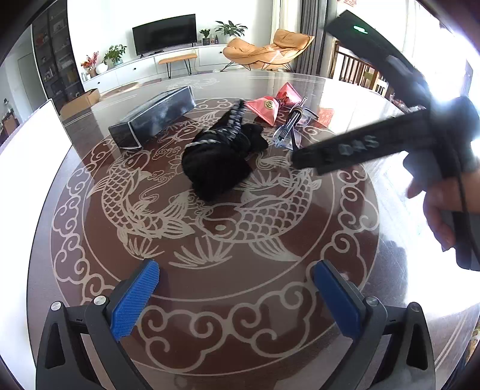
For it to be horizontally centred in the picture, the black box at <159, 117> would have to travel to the right.
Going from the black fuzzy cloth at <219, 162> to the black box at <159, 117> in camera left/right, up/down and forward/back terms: 7.4 centimeters left, 6.9 centimeters up and 4.7 centimeters forward.
